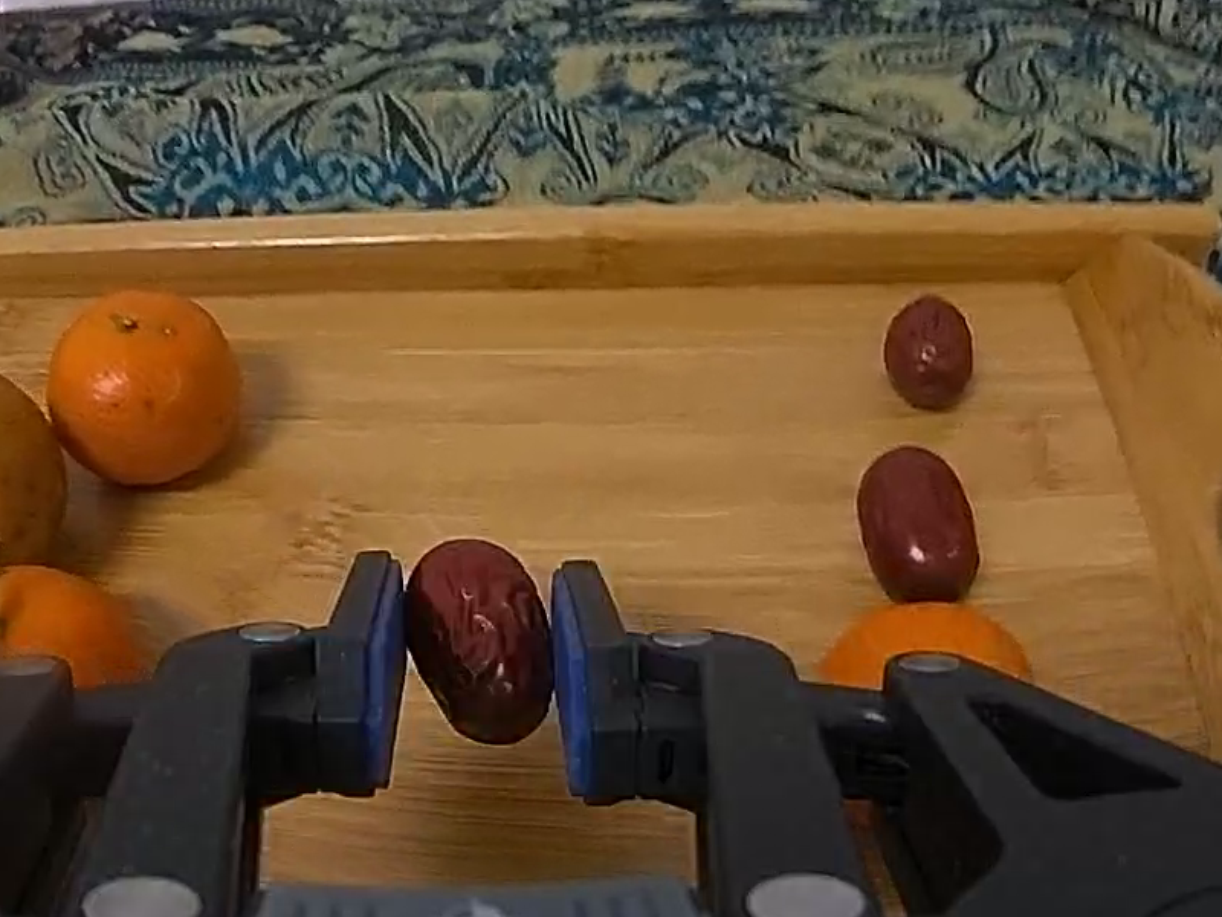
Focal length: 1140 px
How broad is the tangerine seen at (148, 388)? Answer: Approx. 41 millimeters.
What's the distance from my viewpoint to the tangerine seen at (148, 388)? Answer: Approx. 223 millimeters.
How far from the camera would you say the wooden tray seen at (657, 396) is? Answer: Approx. 243 millimeters.
